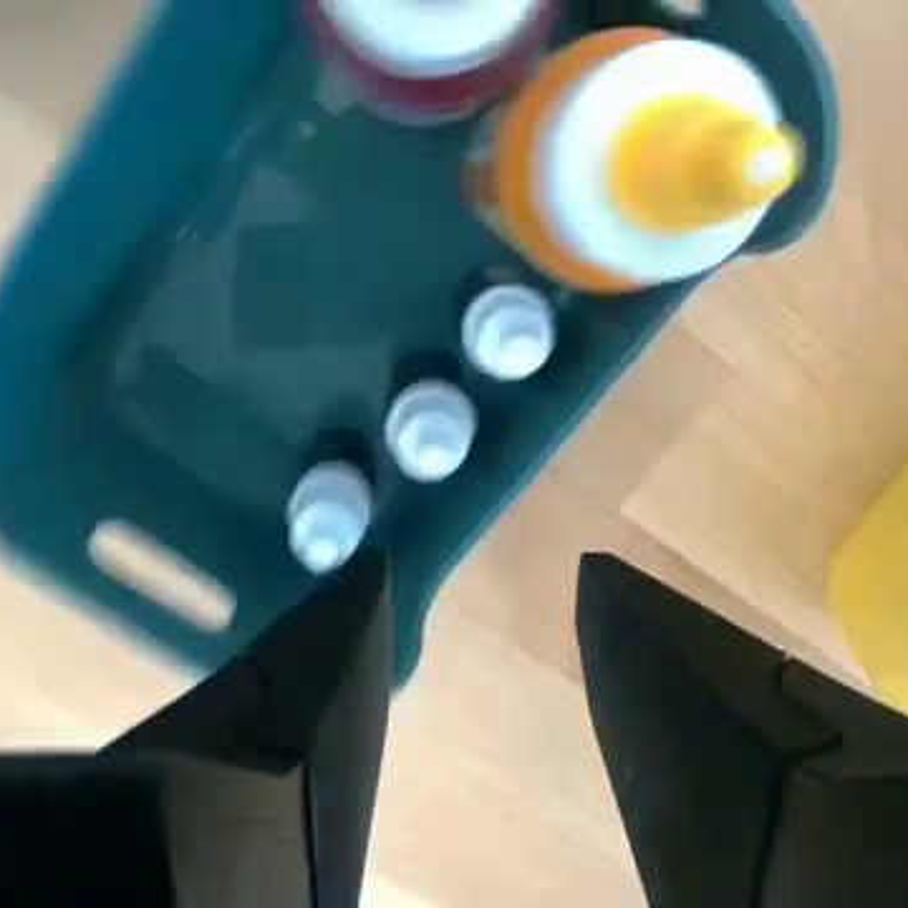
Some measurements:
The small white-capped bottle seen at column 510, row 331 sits 15.7 cm from the camera.
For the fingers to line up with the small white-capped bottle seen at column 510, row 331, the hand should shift 0.7 cm to the right.
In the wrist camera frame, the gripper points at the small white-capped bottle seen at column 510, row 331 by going up.
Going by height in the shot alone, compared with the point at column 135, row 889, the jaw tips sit higher.
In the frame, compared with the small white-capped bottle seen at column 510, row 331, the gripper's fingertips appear lower.
